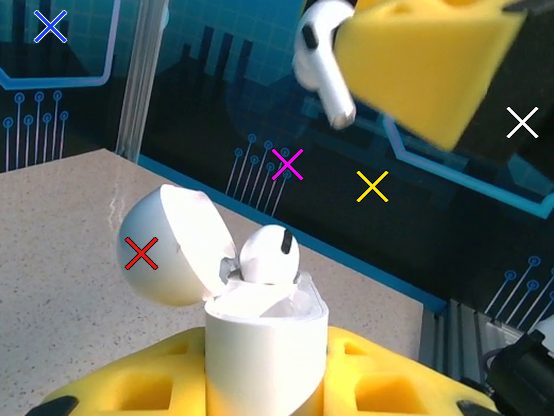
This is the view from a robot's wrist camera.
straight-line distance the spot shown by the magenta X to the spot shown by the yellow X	7 inches
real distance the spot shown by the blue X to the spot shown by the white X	28 inches
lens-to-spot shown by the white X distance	4 inches
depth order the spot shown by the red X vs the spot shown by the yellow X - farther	the spot shown by the yellow X
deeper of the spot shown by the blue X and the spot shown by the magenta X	the spot shown by the magenta X
